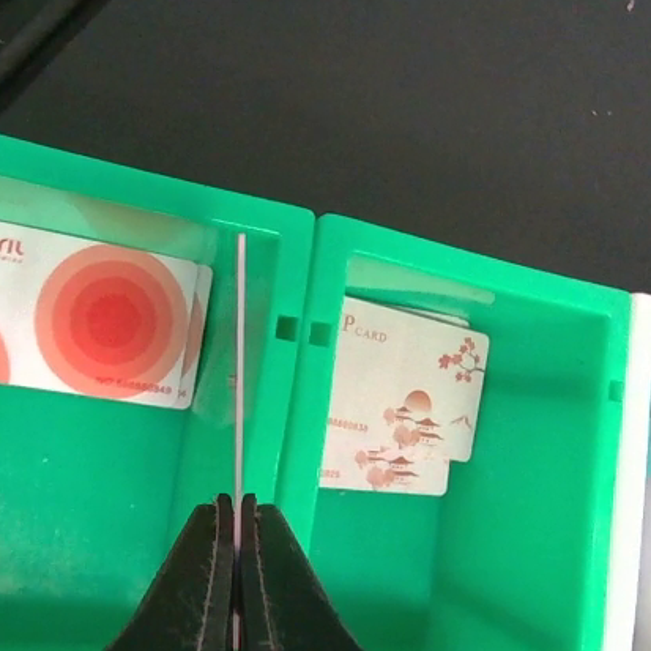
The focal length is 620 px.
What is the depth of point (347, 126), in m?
0.272
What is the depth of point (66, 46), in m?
0.240
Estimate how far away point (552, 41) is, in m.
0.309
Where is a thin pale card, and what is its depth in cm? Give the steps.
Location: (409, 371)
Endpoints: (392, 491), (417, 315)
Span in the image = √((417 - 392)² + (491 - 315)²) = 178 px
Actual span ≈ 7.1 cm
Depth = focal length · actual span / span in the image = 620 · 7.1 / 178 = 24.7 cm
